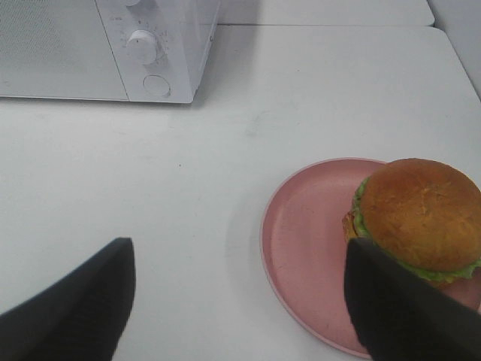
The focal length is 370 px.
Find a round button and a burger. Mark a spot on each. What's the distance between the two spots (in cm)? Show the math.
Round button: pixel (155, 84), depth ≈ 50.7 cm
Burger: pixel (416, 206), depth ≈ 28.6 cm
Gap in the image plane ≈ 28.4 cm
Depth gap = 50.7 - 28.6 = 22.1 cm
Straight-line distance = sqrt(gap in the image plane^2 + depth gap^2) = sqrt(28.4^2 + 22.1^2) = 36.0 cm
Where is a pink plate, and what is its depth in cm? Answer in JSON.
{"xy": [303, 244], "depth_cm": 38.5}
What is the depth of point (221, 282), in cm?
36.8
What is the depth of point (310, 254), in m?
0.377
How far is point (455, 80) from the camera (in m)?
0.570
